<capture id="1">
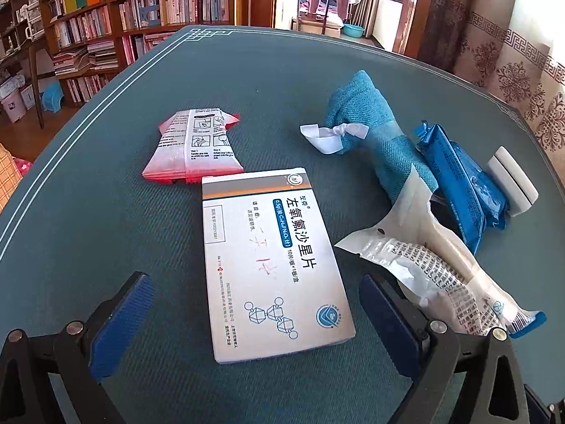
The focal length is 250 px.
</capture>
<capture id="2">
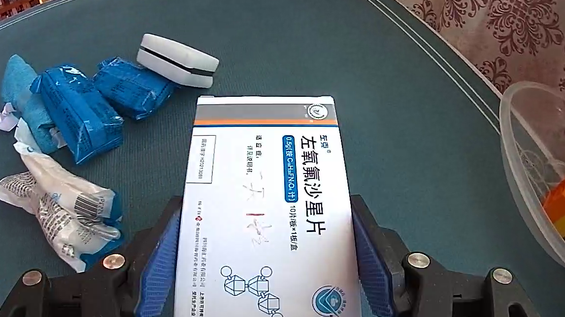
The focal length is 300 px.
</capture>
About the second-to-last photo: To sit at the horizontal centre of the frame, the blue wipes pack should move left.
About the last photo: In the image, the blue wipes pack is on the left.
